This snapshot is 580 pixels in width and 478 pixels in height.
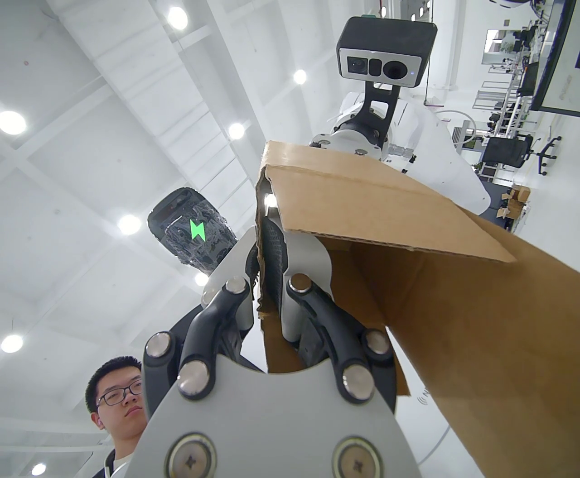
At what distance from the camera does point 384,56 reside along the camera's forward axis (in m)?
0.142

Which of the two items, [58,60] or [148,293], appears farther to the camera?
[148,293]

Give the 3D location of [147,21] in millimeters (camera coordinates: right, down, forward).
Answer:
(-1610, -2536, 2412)

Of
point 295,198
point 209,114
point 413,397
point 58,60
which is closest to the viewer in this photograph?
point 295,198

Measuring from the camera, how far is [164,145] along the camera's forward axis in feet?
9.348

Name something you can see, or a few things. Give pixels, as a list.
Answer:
- cardboard wall [262,254]
- carton [408,217]

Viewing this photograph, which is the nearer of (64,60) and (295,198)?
(295,198)

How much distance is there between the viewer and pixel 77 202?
240.5cm

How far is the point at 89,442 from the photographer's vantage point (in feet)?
10.245

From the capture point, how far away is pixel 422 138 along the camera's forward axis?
0.298 m

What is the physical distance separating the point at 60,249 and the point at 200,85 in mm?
2812

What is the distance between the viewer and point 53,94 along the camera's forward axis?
2119mm

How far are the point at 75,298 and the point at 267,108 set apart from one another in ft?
13.023

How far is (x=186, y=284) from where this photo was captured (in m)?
3.464

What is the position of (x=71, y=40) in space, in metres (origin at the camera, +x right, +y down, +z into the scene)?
(-2.266, -2.076, 2.077)

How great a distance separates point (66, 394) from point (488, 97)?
30.279 ft

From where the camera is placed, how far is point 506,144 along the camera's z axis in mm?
2681

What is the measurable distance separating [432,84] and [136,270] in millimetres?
7383
